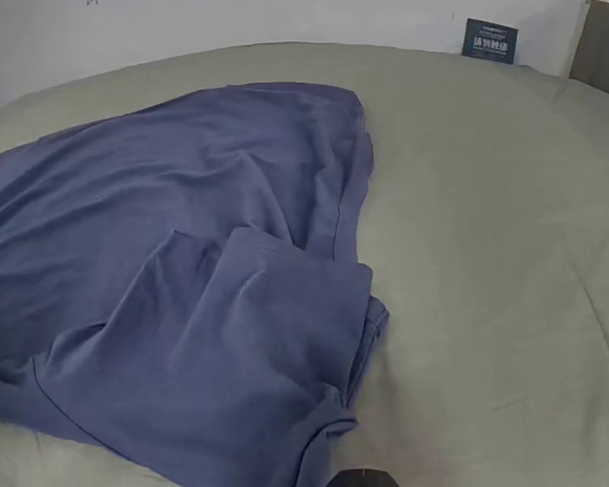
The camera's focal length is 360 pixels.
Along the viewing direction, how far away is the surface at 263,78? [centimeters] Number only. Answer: 62.5
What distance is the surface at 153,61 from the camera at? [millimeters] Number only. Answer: 1010
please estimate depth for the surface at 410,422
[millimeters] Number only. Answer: 168
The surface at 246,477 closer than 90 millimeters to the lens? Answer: No.
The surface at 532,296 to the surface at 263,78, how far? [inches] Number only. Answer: 22.9
